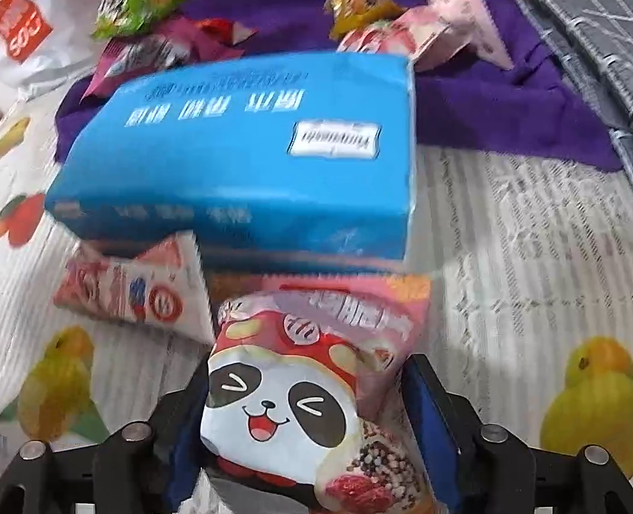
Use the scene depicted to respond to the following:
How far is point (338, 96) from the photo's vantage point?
0.391ft

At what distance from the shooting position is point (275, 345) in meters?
0.086

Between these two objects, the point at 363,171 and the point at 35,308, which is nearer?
the point at 363,171

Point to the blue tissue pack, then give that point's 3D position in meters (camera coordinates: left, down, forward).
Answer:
[243, 159], at (0.023, -0.031, 0.113)

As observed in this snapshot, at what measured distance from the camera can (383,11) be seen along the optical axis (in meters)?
0.232

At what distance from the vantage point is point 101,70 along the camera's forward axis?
0.188m

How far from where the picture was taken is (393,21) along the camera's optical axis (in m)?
0.208

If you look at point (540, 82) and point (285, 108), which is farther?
point (540, 82)

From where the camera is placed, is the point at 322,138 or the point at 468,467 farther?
the point at 322,138

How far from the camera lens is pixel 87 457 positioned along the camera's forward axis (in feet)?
0.211

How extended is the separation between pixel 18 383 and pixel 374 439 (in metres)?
0.192

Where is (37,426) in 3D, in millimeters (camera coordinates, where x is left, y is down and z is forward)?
(138, 83, 130)

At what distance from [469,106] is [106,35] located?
211 millimetres

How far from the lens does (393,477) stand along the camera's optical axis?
0.243 feet

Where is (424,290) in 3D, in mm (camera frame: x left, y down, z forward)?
(-35, 11, 117)

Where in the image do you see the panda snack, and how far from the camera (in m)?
(303, 410), 0.077 m

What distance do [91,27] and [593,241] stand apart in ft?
1.567

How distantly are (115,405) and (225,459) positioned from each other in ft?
0.308

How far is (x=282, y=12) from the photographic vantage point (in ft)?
0.960
